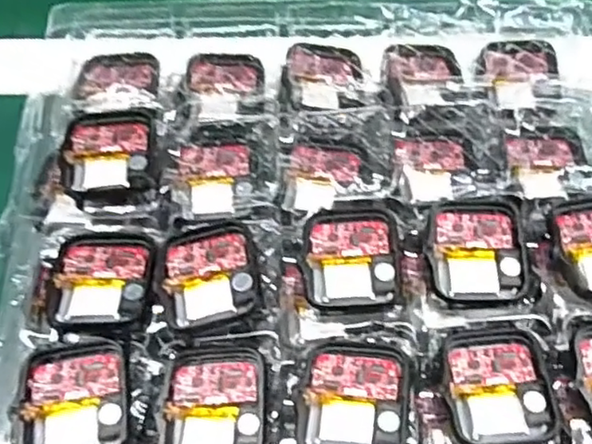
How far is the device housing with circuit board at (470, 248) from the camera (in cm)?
24.4
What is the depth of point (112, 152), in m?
0.260
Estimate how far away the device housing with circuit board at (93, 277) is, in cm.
24.0
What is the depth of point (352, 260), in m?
0.241
